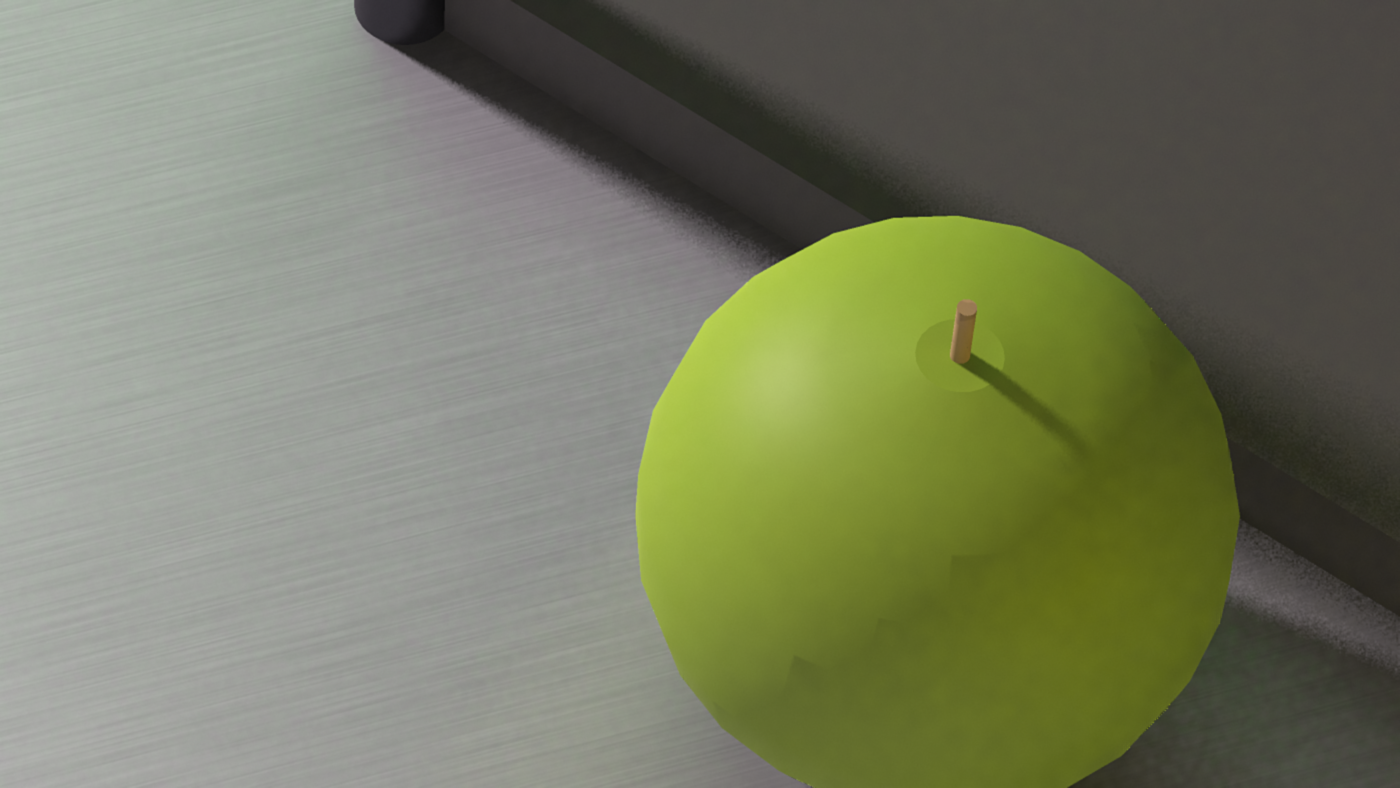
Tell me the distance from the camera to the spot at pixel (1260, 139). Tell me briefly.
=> Roughly 82.5 cm.
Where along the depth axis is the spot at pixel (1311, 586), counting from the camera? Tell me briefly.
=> I'd say 80.2 cm.
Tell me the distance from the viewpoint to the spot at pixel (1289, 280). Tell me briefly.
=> 81.2 cm or so.
